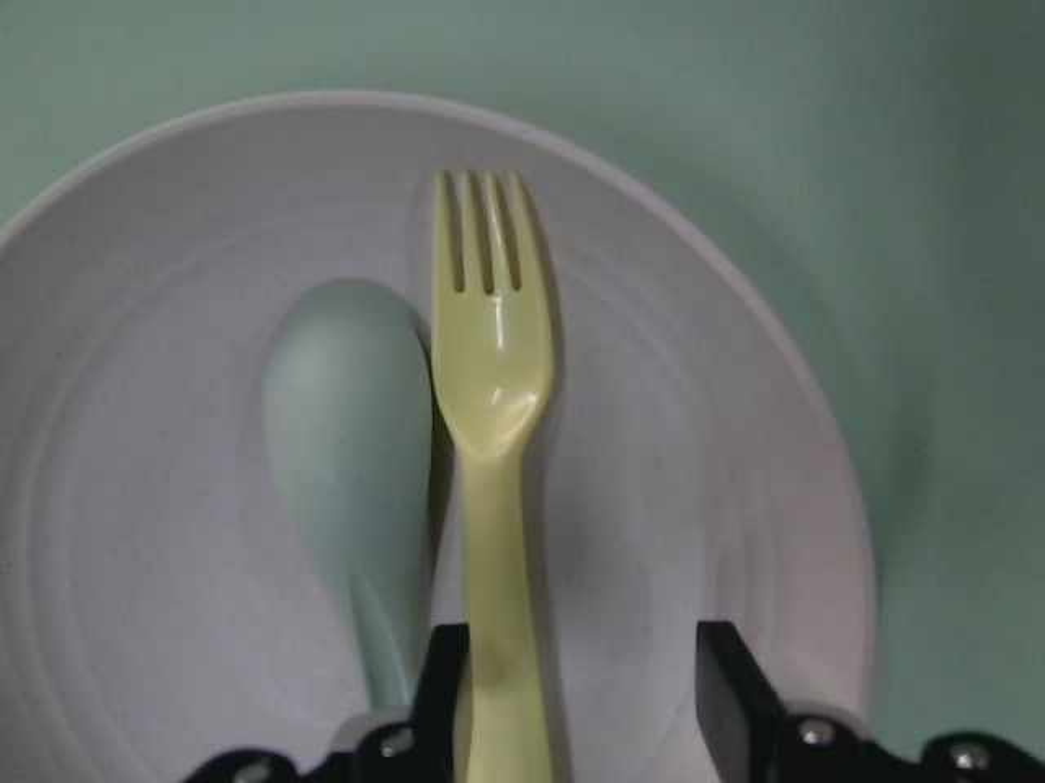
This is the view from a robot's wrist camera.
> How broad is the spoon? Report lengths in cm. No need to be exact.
3 centimeters
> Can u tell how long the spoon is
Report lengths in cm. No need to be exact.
8 centimeters
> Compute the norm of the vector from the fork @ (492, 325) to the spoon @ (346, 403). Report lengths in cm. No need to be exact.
3 centimeters
